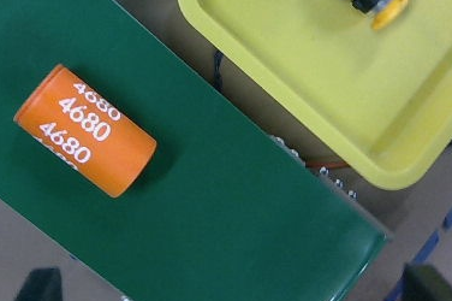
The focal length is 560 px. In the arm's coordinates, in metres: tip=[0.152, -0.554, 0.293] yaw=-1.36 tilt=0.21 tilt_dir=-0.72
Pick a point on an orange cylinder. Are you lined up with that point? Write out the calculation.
Orange cylinder: at (69, 118)
Going straight down, the gripper lands at: (150, 173)
Error right in the image ≈ -0.054 m
Error up in the image ≈ 0.040 m
Image right, in the arm's axes = (cos(yaw), sin(yaw)) = (cos(-1.36), sin(-1.36)) = (0.209, -0.978)
Image up, in the arm's axes = (-sin(yaw), cos(yaw)) = (0.978, 0.209)
Move = error right · image right + error up · image up = -0.054 · (0.209, -0.978) + 0.040 · (0.978, 0.209) = (0.028, 0.061) m
Target = tip + move = (0.152, -0.554) + (0.028, 0.061) = (0.180, -0.493) m
Distance to move = √(0.028² + 0.061²) = 0.067 m
Lined up (within 0.02 m)? 0.067 ≥ 0.02, so no
